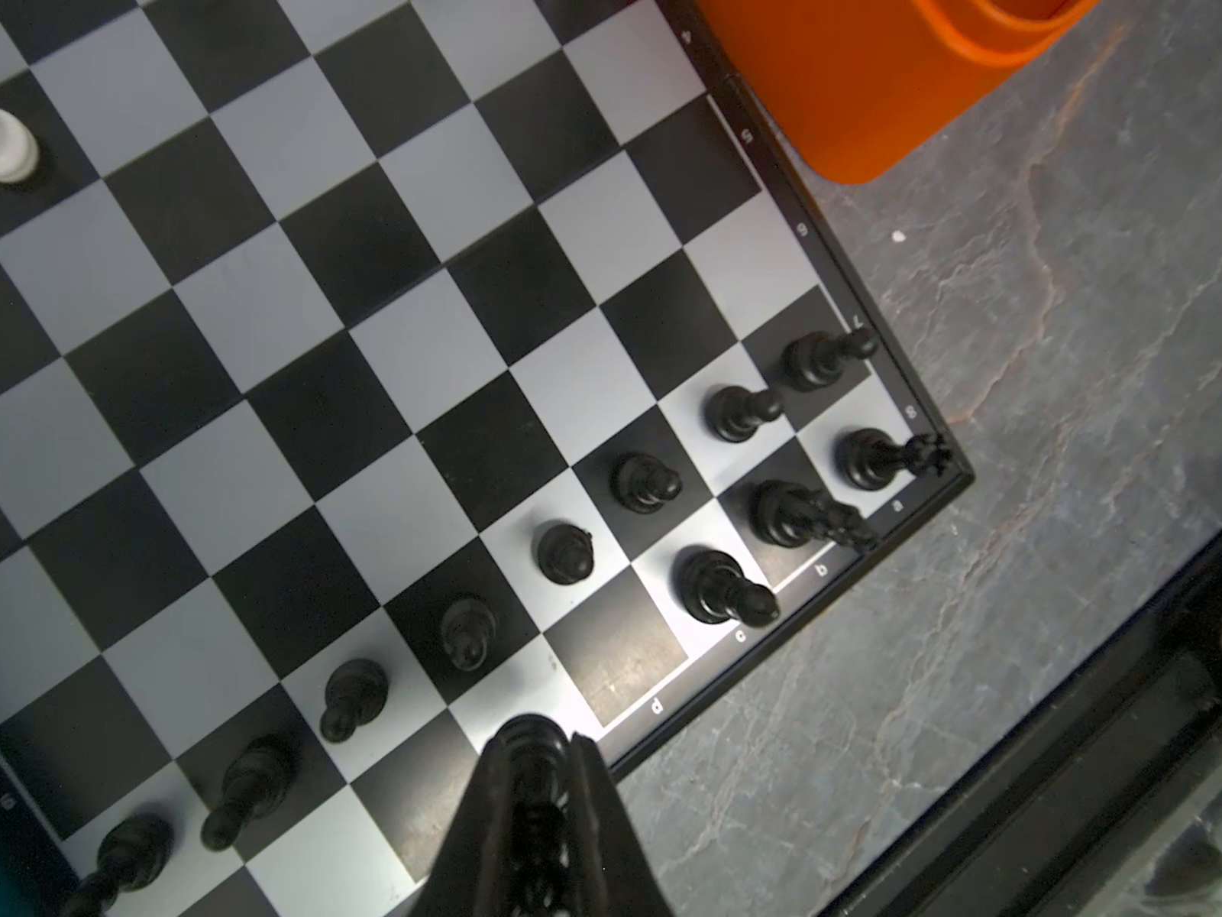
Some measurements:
For the quickest grab of the board near (391, 259), should the gripper parked at the right or left edge of the picture be used?
left
Pushing the board near (391, 259) leftward: does that bring it nearer the image centre?
no
